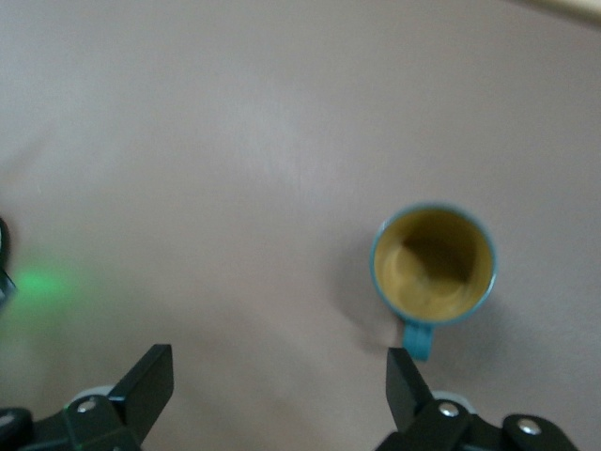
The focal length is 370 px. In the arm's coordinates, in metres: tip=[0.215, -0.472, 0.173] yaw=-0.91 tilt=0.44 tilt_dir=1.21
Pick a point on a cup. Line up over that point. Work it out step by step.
Cup: at (433, 260)
Spot straight below the gripper: (340, 350)
Gap right in the image: about 0.088 m
Gap up in the image: about 0.077 m
Image right, in the arm's axes = (cos(yaw), sin(yaw)) = (cos(-0.91), sin(-0.91)) = (0.614, -0.790)
Image up, in the arm's axes = (-sin(yaw), cos(yaw)) = (0.790, 0.614)
Move = gap right * image right + gap up * image up = 0.088 * (0.614, -0.790) + 0.077 * (0.790, 0.614) = (0.115, -0.022) m
Target = tip + move = (0.215, -0.472) + (0.115, -0.022) = (0.330, -0.494) m
Length of the move = sqrt(0.115^2 + (-0.022)^2) = 0.117 m
Already lined up (within 0.02 m)? 0.117 >= 0.02, so no
